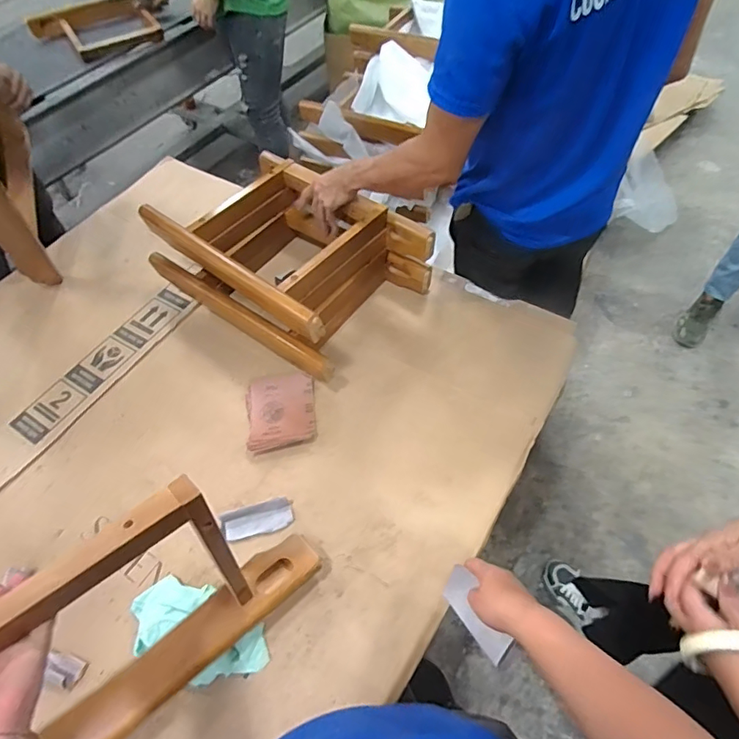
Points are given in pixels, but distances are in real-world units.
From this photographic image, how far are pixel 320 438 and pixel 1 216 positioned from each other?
673 millimetres

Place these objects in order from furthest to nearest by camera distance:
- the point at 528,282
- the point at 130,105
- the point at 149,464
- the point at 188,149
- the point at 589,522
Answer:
1. the point at 188,149
2. the point at 130,105
3. the point at 589,522
4. the point at 528,282
5. the point at 149,464

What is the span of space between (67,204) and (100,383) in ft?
5.99

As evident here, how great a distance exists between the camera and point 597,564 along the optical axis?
1.32 metres

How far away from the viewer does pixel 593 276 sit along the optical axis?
186.5 centimetres

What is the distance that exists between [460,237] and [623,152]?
314 millimetres

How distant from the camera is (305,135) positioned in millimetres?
1663

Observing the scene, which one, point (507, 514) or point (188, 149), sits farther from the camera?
point (188, 149)

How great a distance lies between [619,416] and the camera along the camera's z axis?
1.59 metres

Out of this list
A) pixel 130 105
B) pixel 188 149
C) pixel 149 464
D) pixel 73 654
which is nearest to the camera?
pixel 73 654

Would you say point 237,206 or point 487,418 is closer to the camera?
point 487,418

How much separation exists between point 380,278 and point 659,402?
1.11 metres

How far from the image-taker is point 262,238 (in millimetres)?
1089

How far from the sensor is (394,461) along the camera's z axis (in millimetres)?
843

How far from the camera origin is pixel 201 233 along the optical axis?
3.174 feet

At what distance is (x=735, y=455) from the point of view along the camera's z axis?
57.29 inches

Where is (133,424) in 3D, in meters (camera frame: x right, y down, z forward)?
(-0.461, 0.107, 0.947)

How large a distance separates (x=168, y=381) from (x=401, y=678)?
687 mm

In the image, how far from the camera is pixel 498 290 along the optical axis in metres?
1.04

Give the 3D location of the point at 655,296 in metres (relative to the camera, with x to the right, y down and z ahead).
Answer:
(1.096, -0.278, 1.834)

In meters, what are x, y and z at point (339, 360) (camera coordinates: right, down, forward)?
(-0.060, -0.018, 0.964)

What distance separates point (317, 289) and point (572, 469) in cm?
103.1

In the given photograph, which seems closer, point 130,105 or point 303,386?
point 303,386
